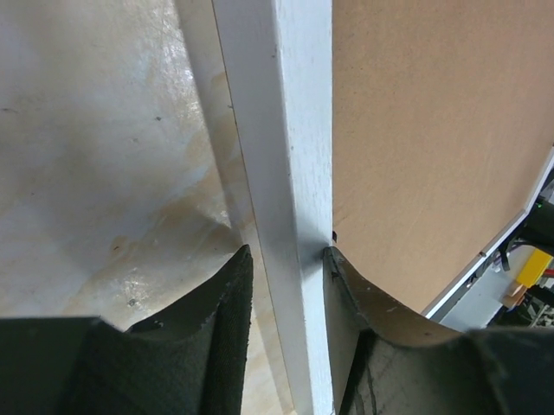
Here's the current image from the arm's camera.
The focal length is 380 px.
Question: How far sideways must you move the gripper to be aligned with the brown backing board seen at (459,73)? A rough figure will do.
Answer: Right 84 millimetres

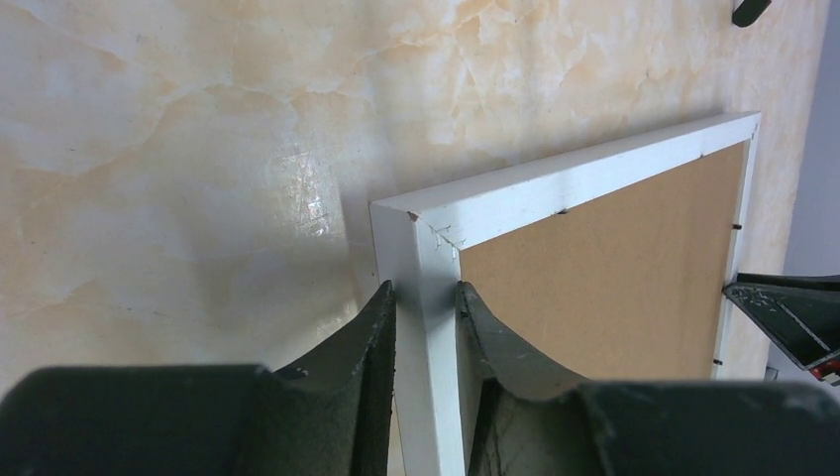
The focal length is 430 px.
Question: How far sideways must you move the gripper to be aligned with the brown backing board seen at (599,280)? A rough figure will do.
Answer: Right 91 millimetres

